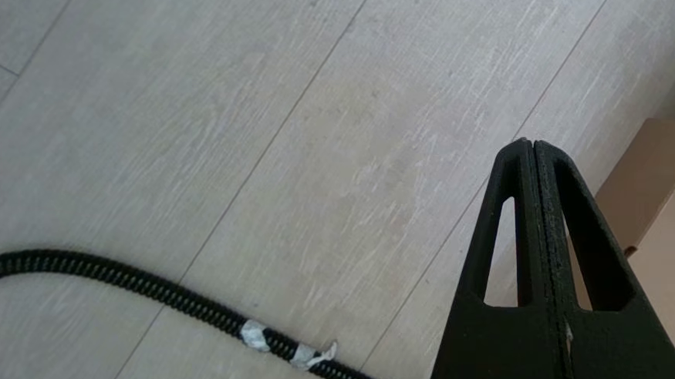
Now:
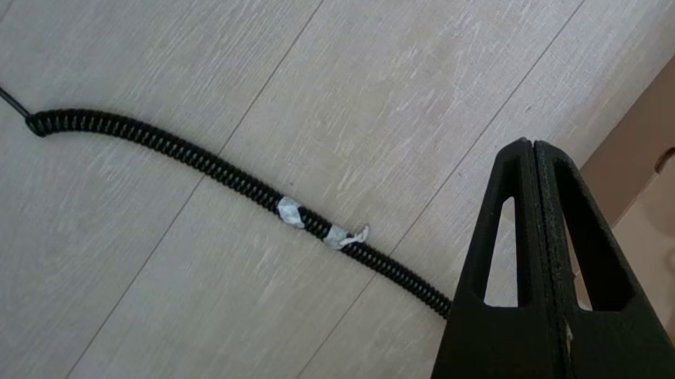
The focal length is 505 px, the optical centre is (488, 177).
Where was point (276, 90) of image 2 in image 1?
[238, 214]
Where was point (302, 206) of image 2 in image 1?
[267, 328]
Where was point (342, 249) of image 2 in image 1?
[309, 370]
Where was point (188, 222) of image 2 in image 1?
[147, 354]
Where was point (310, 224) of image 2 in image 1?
[276, 346]
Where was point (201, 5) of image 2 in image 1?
[162, 139]
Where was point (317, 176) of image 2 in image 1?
[282, 295]
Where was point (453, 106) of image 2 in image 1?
[416, 215]
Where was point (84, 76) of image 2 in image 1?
[40, 216]
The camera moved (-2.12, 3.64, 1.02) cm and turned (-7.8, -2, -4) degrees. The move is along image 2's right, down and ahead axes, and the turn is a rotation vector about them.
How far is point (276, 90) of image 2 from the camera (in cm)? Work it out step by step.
In image 1: (238, 214)
Lens distortion: small
Corrected for the turn = (238, 214) rotated by (7.8, 2, 4) degrees = (260, 128)
Shift in y = 128 − 90 = 38 px
Pixels from centre = 128 − 177 = -49 px
Depth = (focal length × move down − pixels from centre × move ahead) / shift = (505 × 3.64 − (-49) × 1.02) / 38 = (1838.2 − (-49.98)) / 38 = 1888.18 / 38 = 49.7 cm
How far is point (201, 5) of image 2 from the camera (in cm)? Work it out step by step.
In image 1: (162, 139)
Lens distortion: small
Corrected for the turn = (162, 139) rotated by (7.8, 2, 4) degrees = (185, 48)
Shift in y = 48 − 5 = 43 px
Pixels from centre = 48 − 177 = -129 px
Depth = (focal length × move down − pixels from centre × move ahead) / shift = (505 × 3.64 − (-129) × 1.02) / 43 = (1838.2 − (-131.58)) / 43 = 1969.78 / 43 = 45.8 cm
